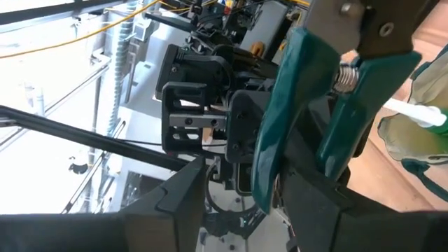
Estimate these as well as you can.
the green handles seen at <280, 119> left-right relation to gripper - right
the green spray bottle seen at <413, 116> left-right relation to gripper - right
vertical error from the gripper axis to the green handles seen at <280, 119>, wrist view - up by 2.5 cm
